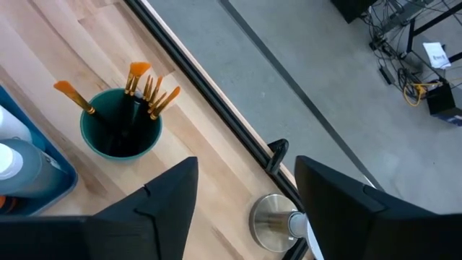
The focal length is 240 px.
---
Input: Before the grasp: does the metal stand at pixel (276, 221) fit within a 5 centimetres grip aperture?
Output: No.
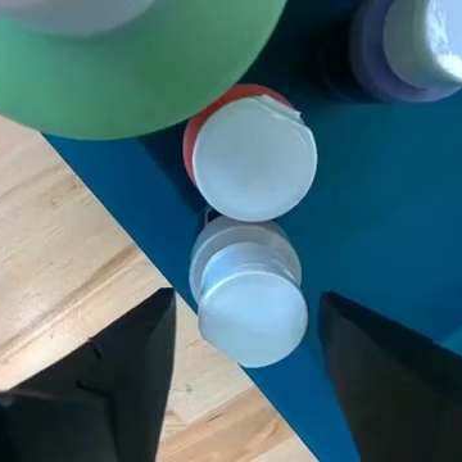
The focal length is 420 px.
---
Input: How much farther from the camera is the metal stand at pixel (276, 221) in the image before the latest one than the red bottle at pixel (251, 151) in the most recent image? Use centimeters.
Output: 31.0 centimetres.
